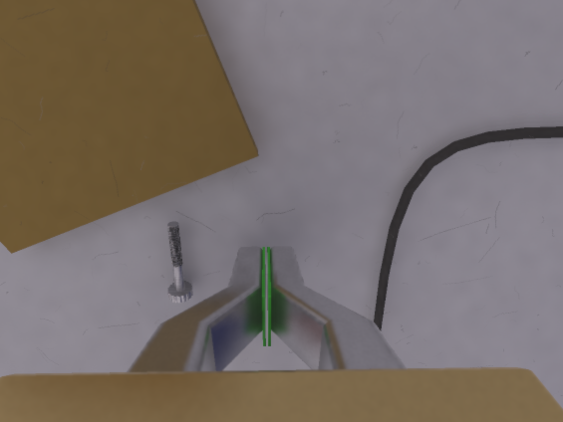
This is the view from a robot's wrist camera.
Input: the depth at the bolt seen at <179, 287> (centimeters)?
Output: 12.3 cm
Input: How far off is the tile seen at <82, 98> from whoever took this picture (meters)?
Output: 0.089 m
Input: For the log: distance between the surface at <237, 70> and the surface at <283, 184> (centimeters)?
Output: 4.0 cm
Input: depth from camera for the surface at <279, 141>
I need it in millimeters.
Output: 107 mm
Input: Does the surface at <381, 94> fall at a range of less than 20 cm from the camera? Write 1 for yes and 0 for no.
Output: 1
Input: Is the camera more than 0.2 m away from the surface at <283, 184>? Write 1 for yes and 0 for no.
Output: 0
